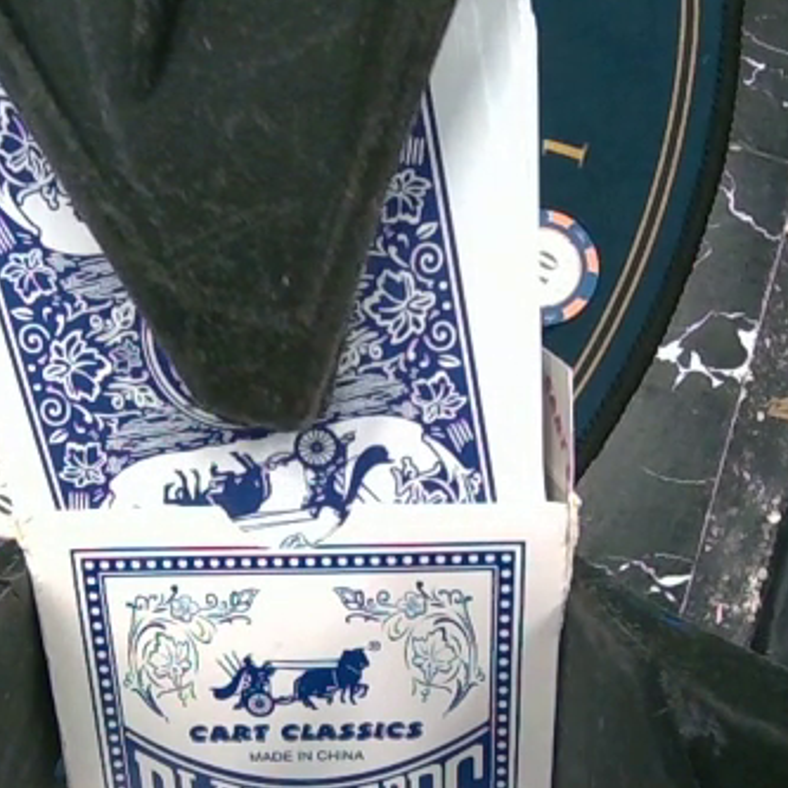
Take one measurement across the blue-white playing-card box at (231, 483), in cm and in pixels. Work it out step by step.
Real size ≈ 6.8 cm
Opposite edges: (18, 506), (571, 447)
Apparent size = √((571 − 18)² + (506 − 447)²) = 556 px
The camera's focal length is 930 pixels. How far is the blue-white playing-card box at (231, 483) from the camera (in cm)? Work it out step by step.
Depth = focal length × real size ÷ apparent size = 930 × 6.8 ÷ 556 = 11.4 cm
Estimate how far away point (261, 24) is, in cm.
7.6
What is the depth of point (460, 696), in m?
0.114
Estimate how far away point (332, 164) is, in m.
0.080
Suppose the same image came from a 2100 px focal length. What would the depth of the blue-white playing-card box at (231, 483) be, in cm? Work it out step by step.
Depth = focal length × real size ÷ apparent size = 2100 × 6.8 ÷ 556 = 25.7 cm
